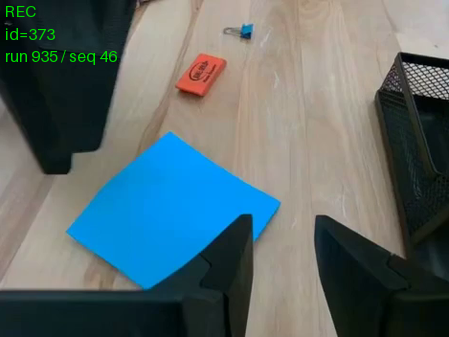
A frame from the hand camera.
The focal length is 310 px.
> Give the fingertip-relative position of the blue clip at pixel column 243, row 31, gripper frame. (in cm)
1.9 centimeters left, then 7.7 centimeters up, then 19.3 centimeters forward
